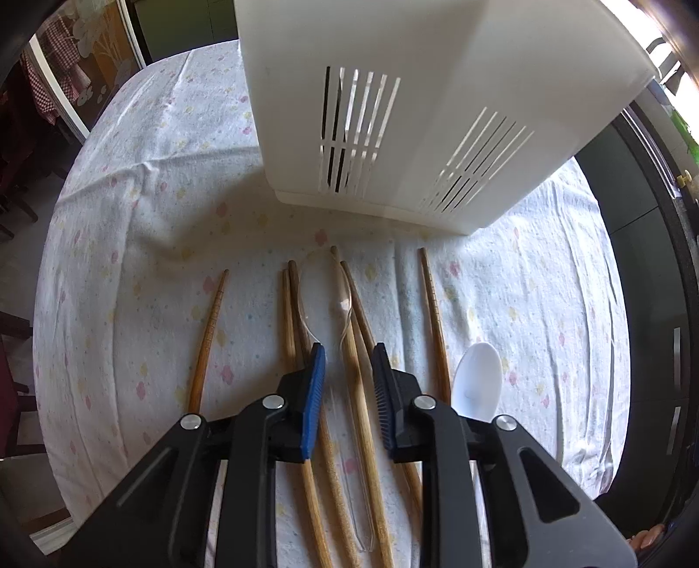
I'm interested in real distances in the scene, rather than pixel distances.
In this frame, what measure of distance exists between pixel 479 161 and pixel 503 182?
1.9 centimetres

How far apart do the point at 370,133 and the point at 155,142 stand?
0.191 metres

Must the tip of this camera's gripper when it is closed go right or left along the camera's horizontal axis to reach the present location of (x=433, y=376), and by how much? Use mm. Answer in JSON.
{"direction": "right", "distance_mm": 48}

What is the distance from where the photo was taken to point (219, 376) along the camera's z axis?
124 millimetres

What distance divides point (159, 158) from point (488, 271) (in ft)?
0.830

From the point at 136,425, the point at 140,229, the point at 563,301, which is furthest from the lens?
the point at 563,301

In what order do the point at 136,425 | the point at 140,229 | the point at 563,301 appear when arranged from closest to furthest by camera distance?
the point at 136,425, the point at 140,229, the point at 563,301

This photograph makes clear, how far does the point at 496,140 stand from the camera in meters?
0.079

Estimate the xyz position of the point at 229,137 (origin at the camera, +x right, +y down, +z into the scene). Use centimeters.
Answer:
(-8.7, -10.9, 16.3)

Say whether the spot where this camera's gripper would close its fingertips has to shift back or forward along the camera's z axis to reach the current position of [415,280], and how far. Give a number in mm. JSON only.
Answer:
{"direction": "forward", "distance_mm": 19}

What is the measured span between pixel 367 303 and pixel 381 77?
10.8cm

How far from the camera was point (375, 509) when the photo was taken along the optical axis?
11.2cm

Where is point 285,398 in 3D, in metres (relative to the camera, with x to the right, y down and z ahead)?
(-0.020, 0.037, 0.082)

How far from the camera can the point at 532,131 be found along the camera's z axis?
0.225 feet

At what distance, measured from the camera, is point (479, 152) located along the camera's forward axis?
89mm

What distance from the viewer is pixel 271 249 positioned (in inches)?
5.70

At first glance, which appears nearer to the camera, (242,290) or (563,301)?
(242,290)

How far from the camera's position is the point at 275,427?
7.2 cm

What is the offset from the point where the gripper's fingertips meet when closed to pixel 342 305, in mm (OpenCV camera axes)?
(-2, -25, 11)

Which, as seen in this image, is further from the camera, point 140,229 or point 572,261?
point 572,261

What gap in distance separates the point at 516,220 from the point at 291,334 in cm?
18.0

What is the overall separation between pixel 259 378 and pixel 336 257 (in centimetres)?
7.6

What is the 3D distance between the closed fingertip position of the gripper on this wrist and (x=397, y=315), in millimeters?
36

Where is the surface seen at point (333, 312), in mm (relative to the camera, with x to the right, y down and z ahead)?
(-7, 14, 140)

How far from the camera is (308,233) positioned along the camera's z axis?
149 mm

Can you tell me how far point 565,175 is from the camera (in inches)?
8.09
